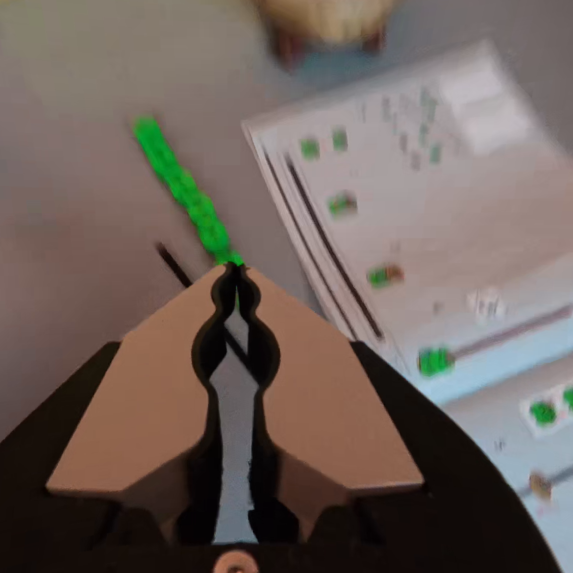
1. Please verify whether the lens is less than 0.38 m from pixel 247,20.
Yes
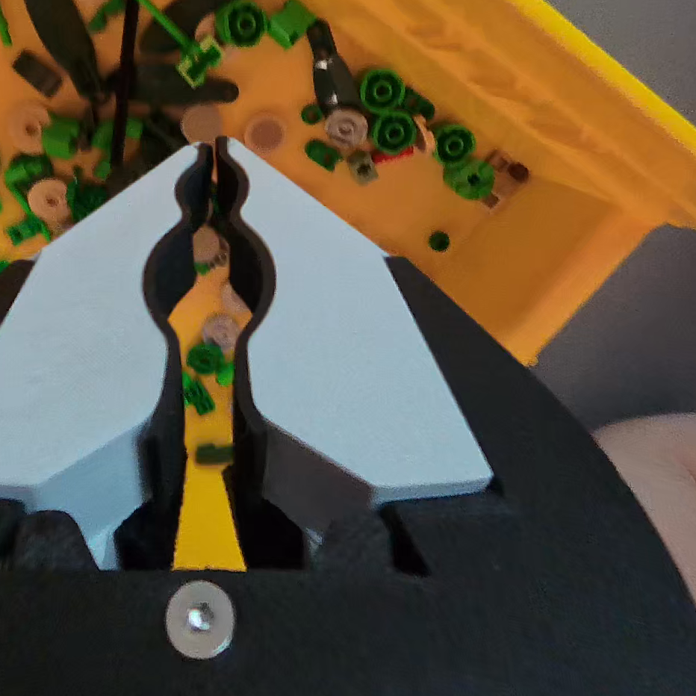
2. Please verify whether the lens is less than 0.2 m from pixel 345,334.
Yes
